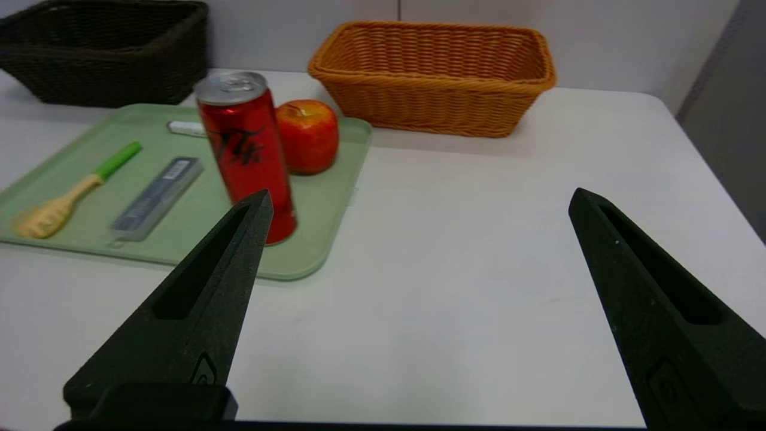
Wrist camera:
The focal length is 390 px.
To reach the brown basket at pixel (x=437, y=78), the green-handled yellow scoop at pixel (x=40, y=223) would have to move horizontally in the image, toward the right.
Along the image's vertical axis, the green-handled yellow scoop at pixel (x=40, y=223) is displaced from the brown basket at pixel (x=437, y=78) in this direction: down.
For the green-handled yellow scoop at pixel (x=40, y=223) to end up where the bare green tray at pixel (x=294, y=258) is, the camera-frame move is 25.7 cm right, 3.1 cm down and 2.5 cm back.
